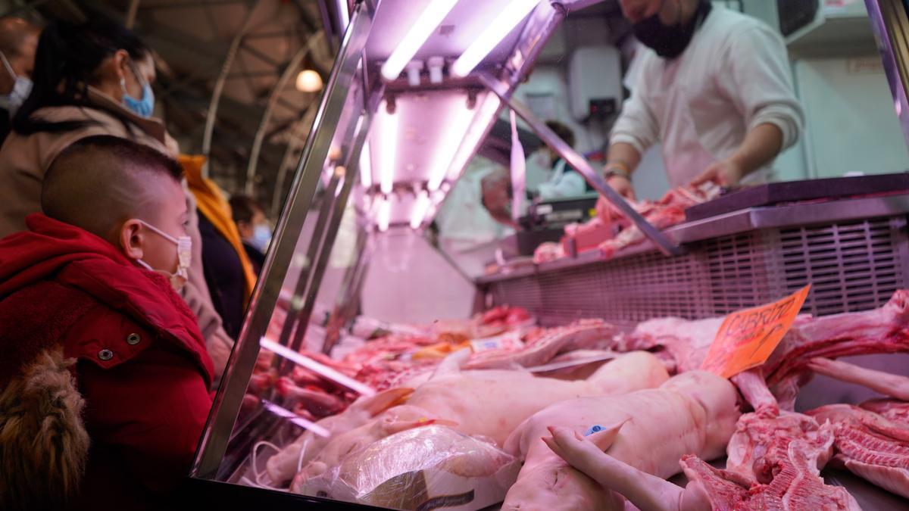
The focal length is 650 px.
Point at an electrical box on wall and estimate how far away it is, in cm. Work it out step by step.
Location: (595, 82)
Opposite edges: (591, 118), (597, 45)
Size in the image = √((597 − 591)² + (118 − 45)²) = 73 px
True size ≈ 35.0 cm
Distance from the camera = focal length × true size / size in the image = 650 × 35.0 / 73 = 311.6 cm
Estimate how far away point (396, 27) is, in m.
2.092
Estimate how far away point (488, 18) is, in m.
1.973
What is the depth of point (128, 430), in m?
1.688
